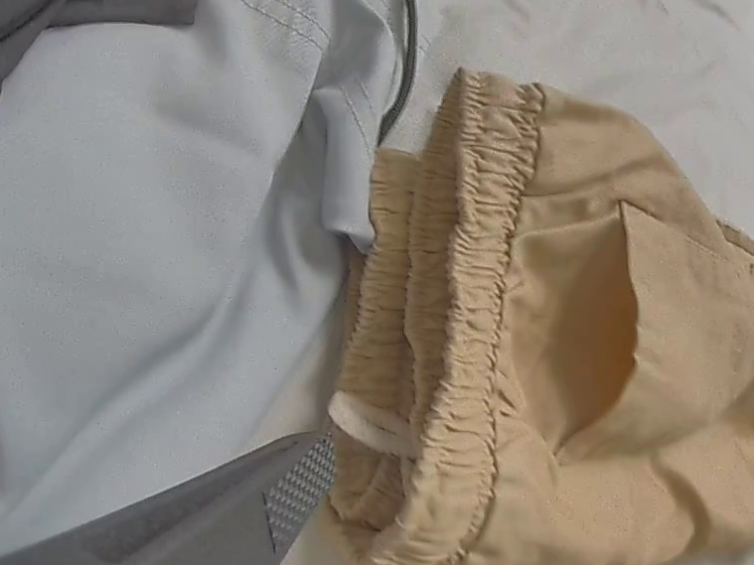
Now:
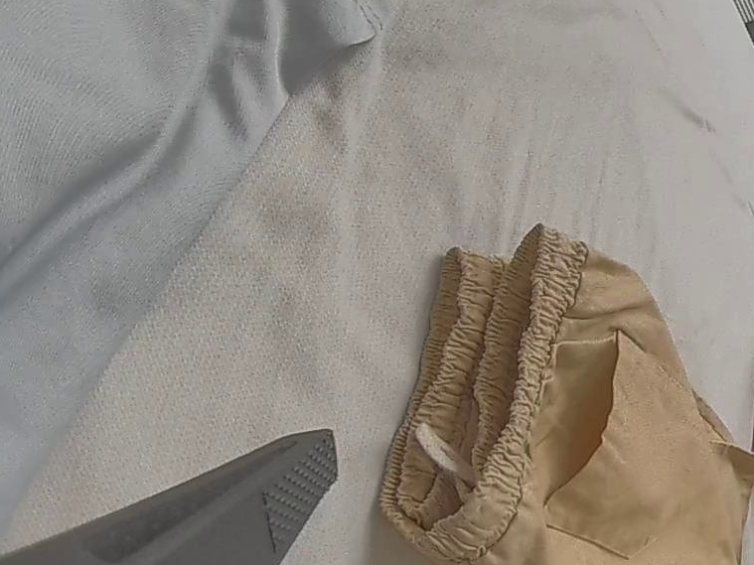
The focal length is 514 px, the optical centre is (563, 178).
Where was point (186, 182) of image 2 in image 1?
[243, 376]
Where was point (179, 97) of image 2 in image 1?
[229, 273]
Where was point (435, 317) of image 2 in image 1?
hidden
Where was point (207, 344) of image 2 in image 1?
hidden
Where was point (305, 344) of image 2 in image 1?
hidden
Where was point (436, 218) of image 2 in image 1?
hidden
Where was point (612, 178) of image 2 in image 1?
hidden
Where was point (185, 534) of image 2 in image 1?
on the gripper
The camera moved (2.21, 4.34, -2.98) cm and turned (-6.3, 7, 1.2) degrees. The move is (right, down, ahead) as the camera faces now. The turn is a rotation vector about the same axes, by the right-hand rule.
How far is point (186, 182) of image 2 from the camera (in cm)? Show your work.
In image 1: (243, 376)
Lens distortion: too large to triangulate
Estimated depth ≈ 14.9 cm
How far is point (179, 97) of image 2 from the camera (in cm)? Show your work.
In image 1: (229, 273)
Lens distortion: too large to triangulate
Estimated depth ≈ 15.2 cm
